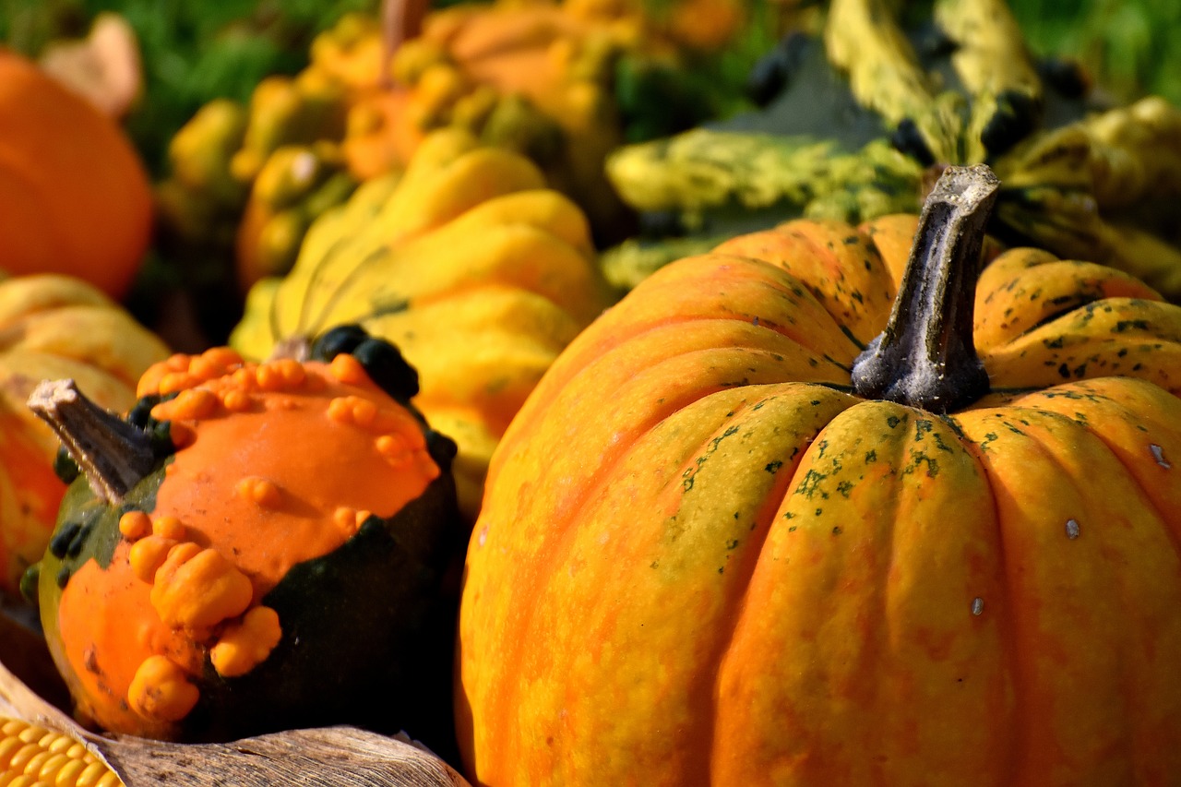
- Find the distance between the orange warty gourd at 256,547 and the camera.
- 391mm
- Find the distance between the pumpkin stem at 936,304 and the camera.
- 369mm
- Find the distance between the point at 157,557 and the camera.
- 382mm
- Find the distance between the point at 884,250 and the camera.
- 432mm
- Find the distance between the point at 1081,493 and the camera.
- 341mm
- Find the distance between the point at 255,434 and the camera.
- 408mm
